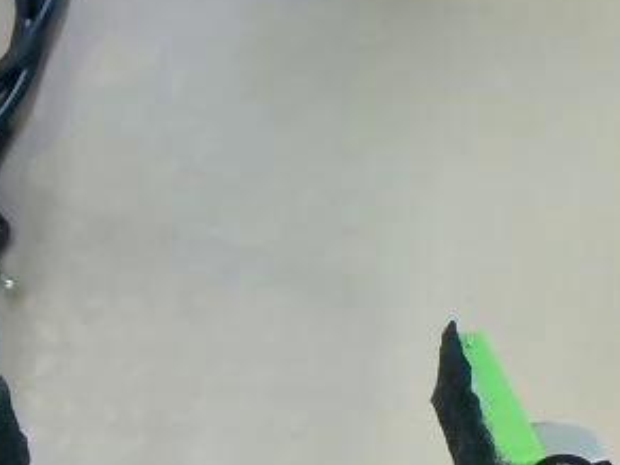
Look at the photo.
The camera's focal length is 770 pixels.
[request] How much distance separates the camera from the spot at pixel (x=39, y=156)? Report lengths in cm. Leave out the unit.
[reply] 30.6
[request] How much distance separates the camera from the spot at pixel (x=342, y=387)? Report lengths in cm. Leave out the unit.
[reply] 31.7
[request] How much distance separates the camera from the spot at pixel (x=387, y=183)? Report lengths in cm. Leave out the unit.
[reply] 30.8
